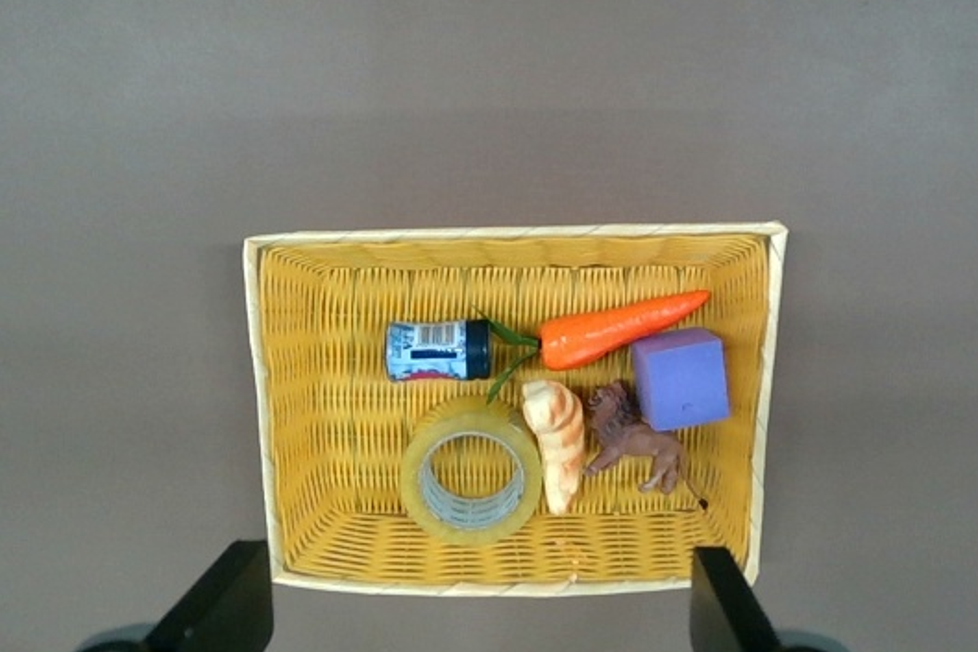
the tape width, estimated: 10.7 centimetres
breadth of the cube: 6.6 centimetres
direct distance the tape at pixel (x=459, y=519)–the cube at pixel (x=681, y=372): 21.3 centimetres
